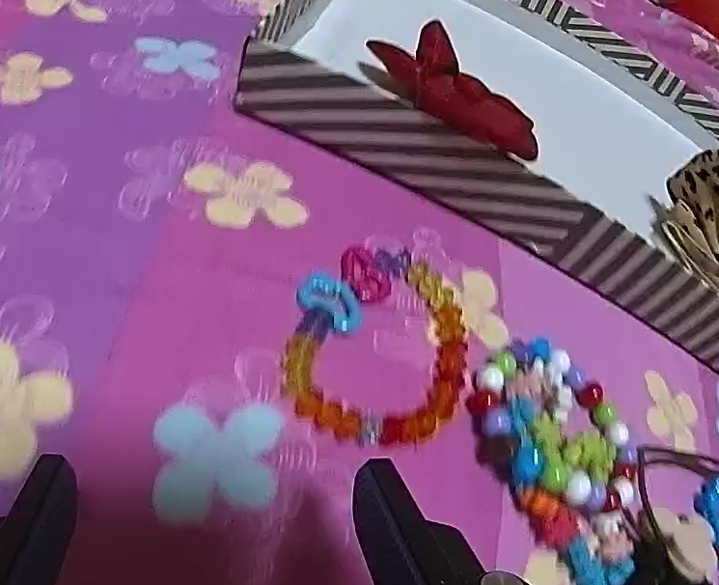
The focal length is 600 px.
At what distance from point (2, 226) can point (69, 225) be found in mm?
23

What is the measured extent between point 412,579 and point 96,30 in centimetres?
27.2

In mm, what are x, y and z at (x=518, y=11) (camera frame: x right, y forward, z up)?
(121, 376, 194)

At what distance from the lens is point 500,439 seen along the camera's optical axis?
0.190m

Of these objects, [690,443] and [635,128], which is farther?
[635,128]

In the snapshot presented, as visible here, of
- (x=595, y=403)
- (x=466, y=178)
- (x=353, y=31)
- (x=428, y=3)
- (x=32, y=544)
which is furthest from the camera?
(x=428, y=3)

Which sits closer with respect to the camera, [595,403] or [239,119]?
[595,403]

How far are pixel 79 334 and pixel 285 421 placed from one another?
0.217 feet

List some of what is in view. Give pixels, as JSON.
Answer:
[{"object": "mixed bead bracelet", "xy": [549, 442]}, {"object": "orange bead bracelet", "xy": [380, 365]}]

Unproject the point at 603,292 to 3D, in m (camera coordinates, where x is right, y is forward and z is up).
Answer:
(0.109, 0.248, 0.001)

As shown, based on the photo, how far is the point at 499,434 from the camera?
0.613 feet

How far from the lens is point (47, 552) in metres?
0.084

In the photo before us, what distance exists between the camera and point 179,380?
0.164 metres

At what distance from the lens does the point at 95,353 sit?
0.159 meters

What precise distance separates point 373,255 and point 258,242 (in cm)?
4.2

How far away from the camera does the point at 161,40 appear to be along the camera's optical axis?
0.257 metres

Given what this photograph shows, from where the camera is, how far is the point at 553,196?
0.221 m

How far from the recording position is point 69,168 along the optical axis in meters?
0.195
